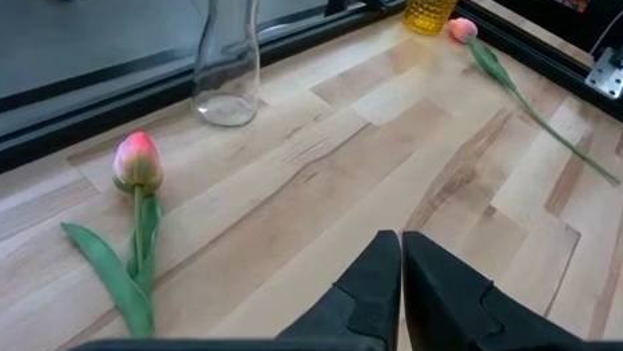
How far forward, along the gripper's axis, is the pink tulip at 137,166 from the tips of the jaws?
roughly 18.3 cm
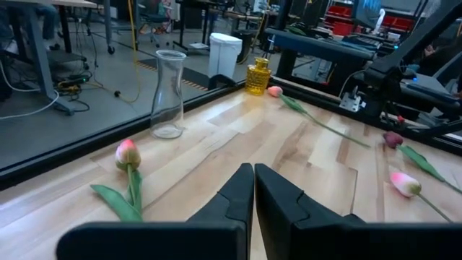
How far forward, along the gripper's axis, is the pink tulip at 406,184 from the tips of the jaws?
roughly 23.2 cm
